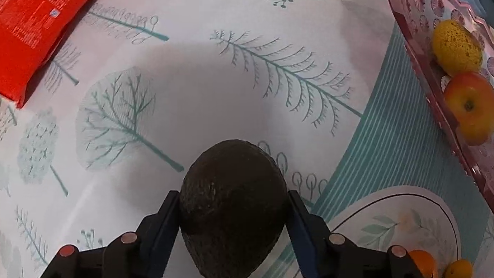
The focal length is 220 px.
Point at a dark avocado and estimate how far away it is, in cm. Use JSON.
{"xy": [234, 190], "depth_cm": 9.2}
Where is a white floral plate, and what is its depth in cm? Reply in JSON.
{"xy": [411, 218], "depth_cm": 12.3}
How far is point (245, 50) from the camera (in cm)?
17.6
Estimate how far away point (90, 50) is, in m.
0.20
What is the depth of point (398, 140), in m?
0.14
